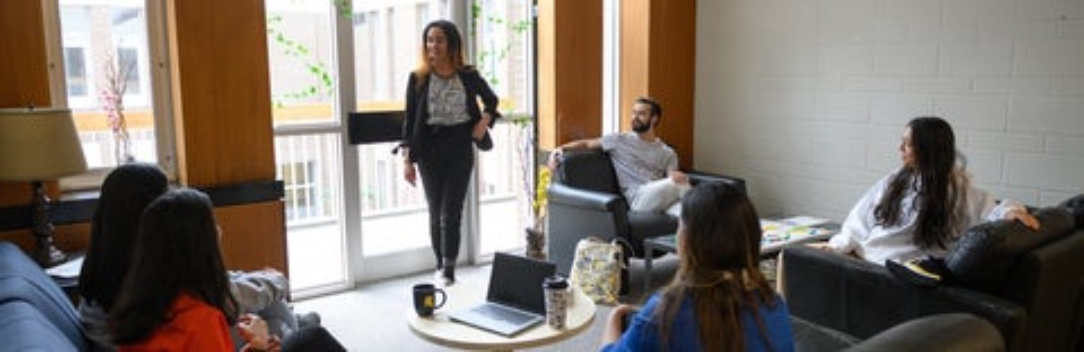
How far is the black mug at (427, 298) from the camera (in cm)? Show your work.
Opposite edges: (412, 300), (447, 300)
Actual size ≈ 11.4 cm
Apparent size = 447 − 412 = 35 px
Focal length ≈ 810 px
Distance = focal length × actual size ÷ apparent size = 810 × 11.4 ÷ 35 = 263.8 cm
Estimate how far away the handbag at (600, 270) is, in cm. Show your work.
Opposite edges: (597, 237), (597, 303)
Actual size ≈ 31.6 cm
Apparent size = 303 − 237 = 66 px
Distance = focal length × actual size ÷ apparent size = 810 × 31.6 ÷ 66 = 387.8 cm
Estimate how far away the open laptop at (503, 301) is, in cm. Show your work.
Opposite edges: (450, 318), (556, 267)
Actual size ≈ 39.1 cm
Apparent size = √((556 − 450)² + (318 − 267)²) = 118 px
Distance = focal length × actual size ÷ apparent size = 810 × 39.1 ÷ 118 = 268.4 cm
